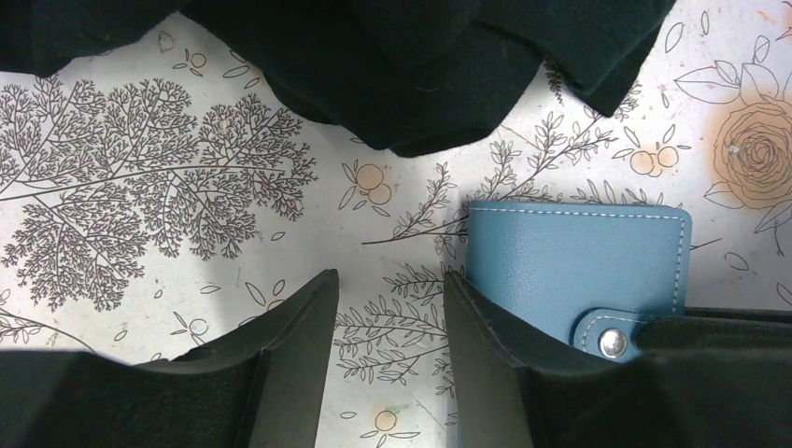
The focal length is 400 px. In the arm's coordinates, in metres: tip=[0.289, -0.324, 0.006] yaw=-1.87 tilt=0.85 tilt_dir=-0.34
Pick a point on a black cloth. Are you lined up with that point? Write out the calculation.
Black cloth: at (411, 70)
Where the gripper would land, going straight down: (391, 277)
Gap right in the image ≈ 0.002 m
Gap up in the image ≈ 0.057 m
Image right, in the arm's axes = (cos(yaw), sin(yaw)) = (cos(-1.87), sin(-1.87)) = (-0.295, -0.956)
Image up, in the arm's axes = (-sin(yaw), cos(yaw)) = (0.956, -0.295)
Move = gap right × image right + gap up × image up = 0.002 × (-0.295, -0.956) + 0.057 × (0.956, -0.295) = (0.054, -0.019) m
Goal = tip + move = (0.289, -0.324) + (0.054, -0.019) = (0.343, -0.343) m
Length of the move = √(0.054² + (-0.019)²) = 0.057 m
Lined up (within 0.02 m)? 0.057 ≥ 0.02, so no
